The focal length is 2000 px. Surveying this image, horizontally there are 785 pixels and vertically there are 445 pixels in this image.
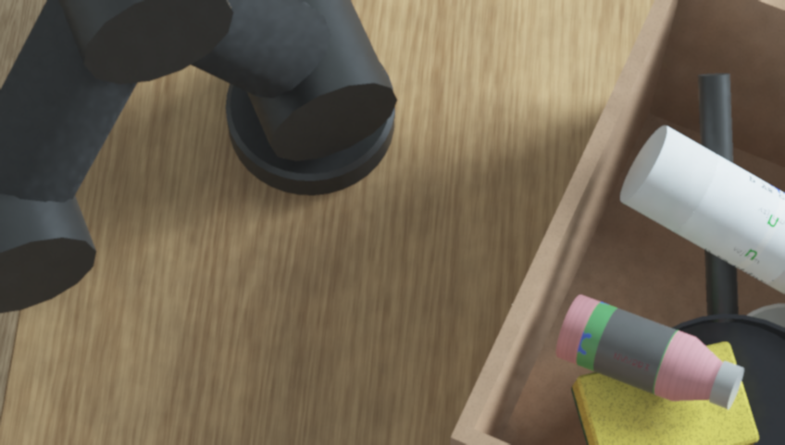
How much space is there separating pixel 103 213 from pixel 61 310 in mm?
87

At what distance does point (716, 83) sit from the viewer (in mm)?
1375

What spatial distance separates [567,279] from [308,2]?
0.287 meters

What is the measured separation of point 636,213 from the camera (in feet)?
5.230

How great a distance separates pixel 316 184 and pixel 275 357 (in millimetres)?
142

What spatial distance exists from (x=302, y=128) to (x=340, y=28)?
0.263ft

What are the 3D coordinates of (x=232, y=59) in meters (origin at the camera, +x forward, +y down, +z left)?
(1.408, -0.114, 0.112)

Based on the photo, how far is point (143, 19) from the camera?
50.54 inches

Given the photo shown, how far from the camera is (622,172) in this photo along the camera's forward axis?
5.279 feet

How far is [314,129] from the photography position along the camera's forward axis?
4.972ft

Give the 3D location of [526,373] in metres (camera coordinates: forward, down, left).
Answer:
(1.501, 0.113, -0.100)

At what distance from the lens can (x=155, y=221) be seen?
1593 mm

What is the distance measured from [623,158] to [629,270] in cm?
8.7

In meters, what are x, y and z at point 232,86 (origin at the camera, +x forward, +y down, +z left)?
(1.604, -0.109, 0.128)

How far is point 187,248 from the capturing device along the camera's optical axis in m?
1.583

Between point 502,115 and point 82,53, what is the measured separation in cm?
44.4

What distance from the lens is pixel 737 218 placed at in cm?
134.5

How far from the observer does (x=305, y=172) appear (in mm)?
1572
